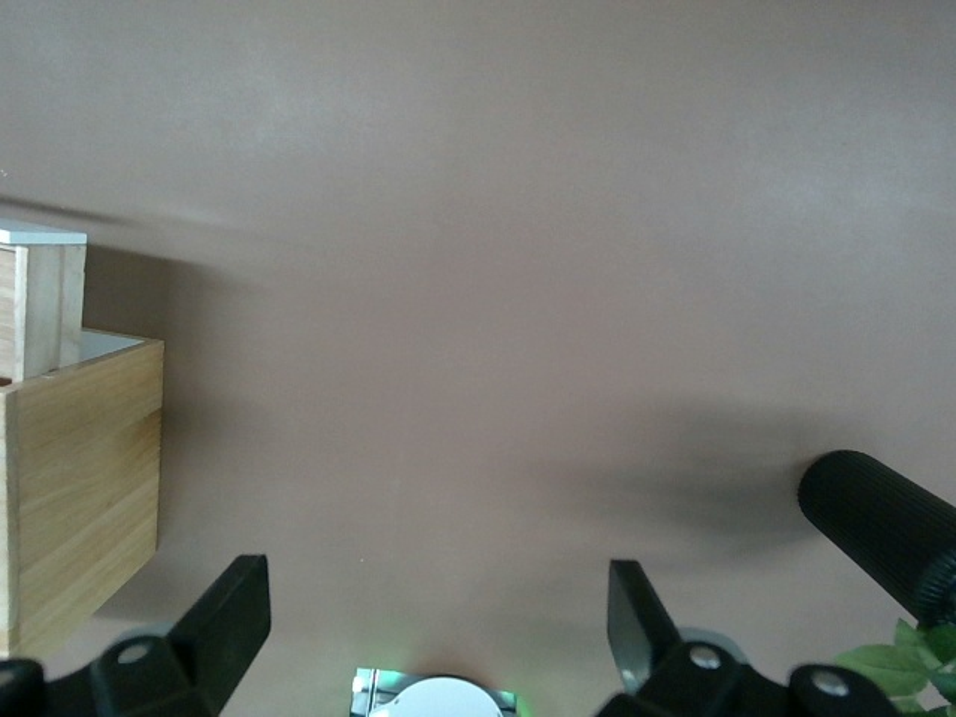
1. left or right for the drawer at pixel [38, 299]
left
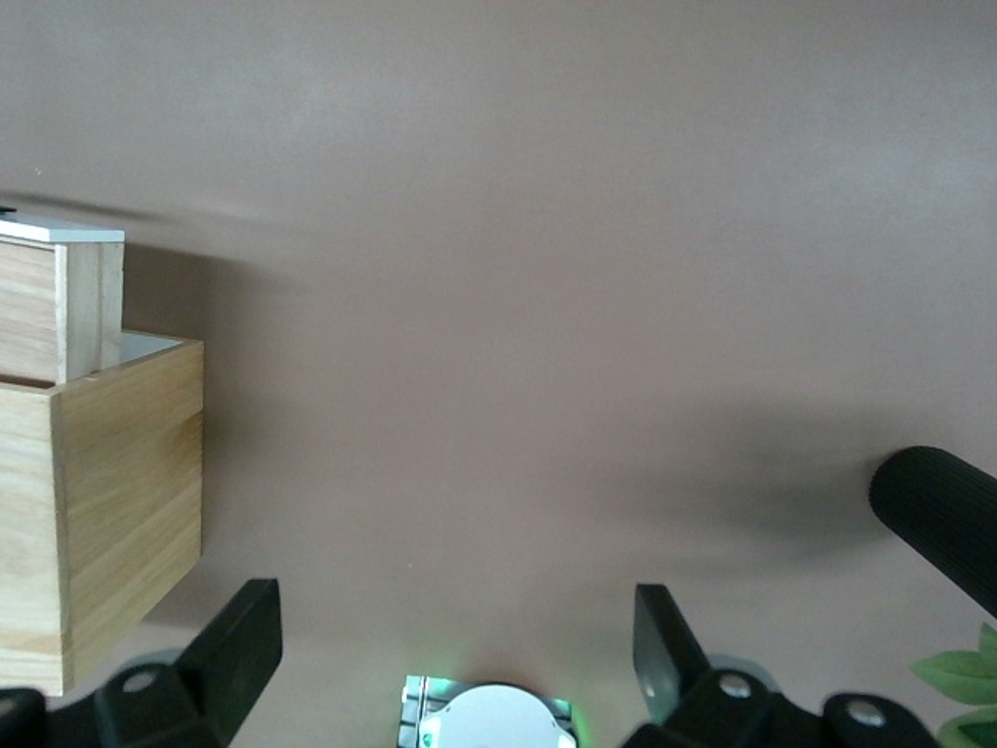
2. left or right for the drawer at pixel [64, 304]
left
